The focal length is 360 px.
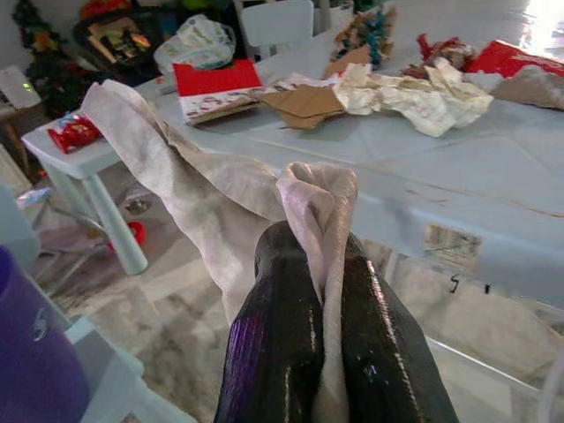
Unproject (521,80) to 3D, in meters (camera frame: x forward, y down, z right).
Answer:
(0.334, -0.123, 0.226)

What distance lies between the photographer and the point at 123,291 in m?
1.23

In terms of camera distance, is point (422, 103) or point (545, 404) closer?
point (422, 103)

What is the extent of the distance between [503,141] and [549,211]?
0.09 meters

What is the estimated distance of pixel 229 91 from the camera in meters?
0.46

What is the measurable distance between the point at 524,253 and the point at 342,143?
0.17m

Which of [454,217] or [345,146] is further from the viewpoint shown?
[345,146]

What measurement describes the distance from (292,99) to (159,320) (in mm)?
936

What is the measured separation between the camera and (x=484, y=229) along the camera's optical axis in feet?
0.71

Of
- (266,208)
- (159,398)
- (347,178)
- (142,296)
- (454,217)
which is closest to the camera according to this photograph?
(347,178)

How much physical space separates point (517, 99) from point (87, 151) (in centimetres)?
111.0

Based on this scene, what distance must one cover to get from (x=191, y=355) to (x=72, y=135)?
2.429 feet

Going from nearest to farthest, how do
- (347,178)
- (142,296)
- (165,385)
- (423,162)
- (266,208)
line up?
(347,178), (266,208), (423,162), (165,385), (142,296)

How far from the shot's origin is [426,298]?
3.270 ft

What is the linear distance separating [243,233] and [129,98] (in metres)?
0.07

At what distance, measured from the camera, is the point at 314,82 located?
16.85 inches

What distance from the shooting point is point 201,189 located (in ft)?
0.42

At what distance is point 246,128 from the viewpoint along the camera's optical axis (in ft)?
1.25

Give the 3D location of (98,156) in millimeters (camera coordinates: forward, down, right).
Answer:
(1048, -160, -536)

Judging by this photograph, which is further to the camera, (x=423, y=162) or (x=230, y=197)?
(x=423, y=162)

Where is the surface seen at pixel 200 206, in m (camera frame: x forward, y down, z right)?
(0.125, -0.002, -0.028)

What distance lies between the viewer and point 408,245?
254 mm

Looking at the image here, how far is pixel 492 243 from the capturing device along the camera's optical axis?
215mm
